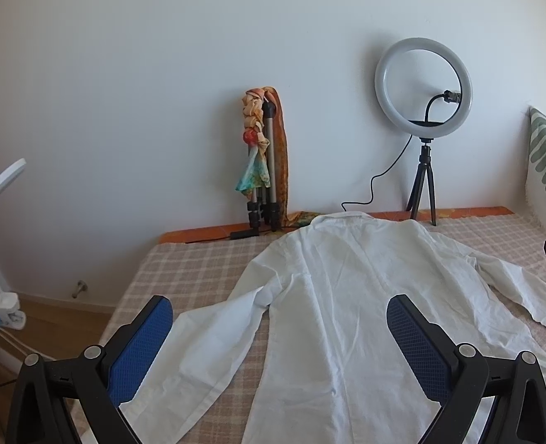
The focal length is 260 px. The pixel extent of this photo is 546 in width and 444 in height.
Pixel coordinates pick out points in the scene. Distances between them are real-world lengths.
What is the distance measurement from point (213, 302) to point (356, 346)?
23.7 cm

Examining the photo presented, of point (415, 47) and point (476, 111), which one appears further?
point (476, 111)

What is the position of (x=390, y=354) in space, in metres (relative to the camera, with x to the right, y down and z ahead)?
(0.150, 0.171, 0.270)

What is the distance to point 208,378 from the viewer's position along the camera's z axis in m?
0.258

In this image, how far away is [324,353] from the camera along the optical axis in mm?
275

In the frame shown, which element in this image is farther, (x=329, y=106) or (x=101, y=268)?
(x=101, y=268)

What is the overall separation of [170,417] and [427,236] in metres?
0.569

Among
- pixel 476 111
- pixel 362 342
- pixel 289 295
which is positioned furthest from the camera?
pixel 476 111

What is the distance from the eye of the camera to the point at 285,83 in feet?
1.673

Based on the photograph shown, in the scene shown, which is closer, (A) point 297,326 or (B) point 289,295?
(A) point 297,326

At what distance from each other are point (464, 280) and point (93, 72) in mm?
953

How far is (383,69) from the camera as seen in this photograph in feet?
1.519

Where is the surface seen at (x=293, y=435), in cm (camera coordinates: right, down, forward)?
(1.9, 22.5, 19.9)

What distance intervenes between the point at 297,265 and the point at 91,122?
25.03 inches

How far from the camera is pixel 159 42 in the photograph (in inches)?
17.64

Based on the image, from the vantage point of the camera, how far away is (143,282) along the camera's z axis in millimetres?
457

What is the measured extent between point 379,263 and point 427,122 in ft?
1.180

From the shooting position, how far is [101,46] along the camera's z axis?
1.404ft

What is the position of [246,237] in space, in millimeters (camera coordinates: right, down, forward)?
(-62, 37, 589)

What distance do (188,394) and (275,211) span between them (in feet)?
1.407

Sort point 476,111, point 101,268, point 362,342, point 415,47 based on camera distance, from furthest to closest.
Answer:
1. point 101,268
2. point 476,111
3. point 415,47
4. point 362,342

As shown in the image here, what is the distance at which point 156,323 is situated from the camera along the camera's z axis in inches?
3.53

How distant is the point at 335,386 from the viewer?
0.796ft
